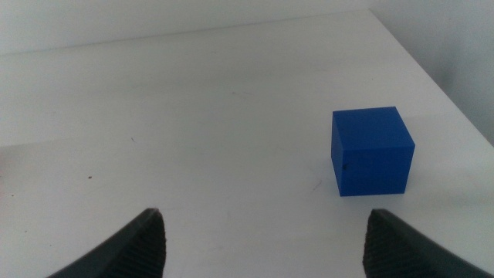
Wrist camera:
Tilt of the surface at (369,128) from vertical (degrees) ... 87
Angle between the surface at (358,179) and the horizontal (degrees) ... 90
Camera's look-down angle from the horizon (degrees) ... 38
